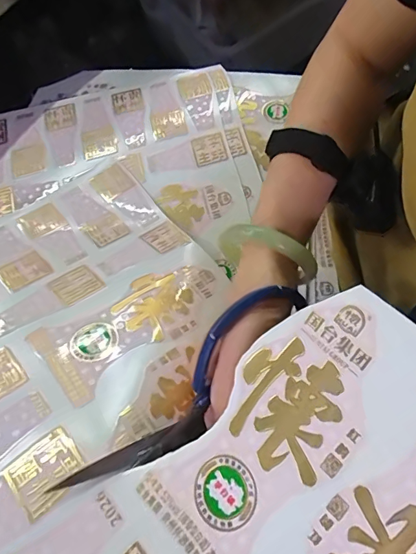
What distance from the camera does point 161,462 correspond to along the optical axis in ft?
0.843

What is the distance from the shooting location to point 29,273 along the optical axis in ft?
1.231

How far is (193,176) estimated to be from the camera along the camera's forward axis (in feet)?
1.451

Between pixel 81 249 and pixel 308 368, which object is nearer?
pixel 308 368

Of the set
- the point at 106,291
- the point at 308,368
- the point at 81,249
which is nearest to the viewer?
the point at 308,368

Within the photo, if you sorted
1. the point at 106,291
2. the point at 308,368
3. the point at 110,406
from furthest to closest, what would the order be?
the point at 106,291
the point at 110,406
the point at 308,368

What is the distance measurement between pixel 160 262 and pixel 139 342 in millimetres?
87

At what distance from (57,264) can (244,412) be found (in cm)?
22.5

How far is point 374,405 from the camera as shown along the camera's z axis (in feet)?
0.697

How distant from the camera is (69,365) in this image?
0.307 metres

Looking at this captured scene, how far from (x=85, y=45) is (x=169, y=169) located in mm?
992

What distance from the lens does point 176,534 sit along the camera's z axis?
242 millimetres

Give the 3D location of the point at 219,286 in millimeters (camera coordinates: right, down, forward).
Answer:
(11, 6, 377)

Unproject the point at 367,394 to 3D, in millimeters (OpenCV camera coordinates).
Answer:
(78, 56, 214)

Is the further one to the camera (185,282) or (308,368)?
(185,282)

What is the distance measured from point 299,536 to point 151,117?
40.5 cm

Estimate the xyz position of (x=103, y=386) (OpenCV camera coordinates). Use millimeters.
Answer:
(-68, 70, 297)

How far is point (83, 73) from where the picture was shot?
0.512 meters

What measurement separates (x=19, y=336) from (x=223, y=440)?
0.169 meters

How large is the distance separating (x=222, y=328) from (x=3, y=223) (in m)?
0.260

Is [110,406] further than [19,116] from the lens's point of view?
No

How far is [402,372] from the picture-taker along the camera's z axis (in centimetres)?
20.7

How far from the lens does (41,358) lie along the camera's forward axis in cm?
31.0
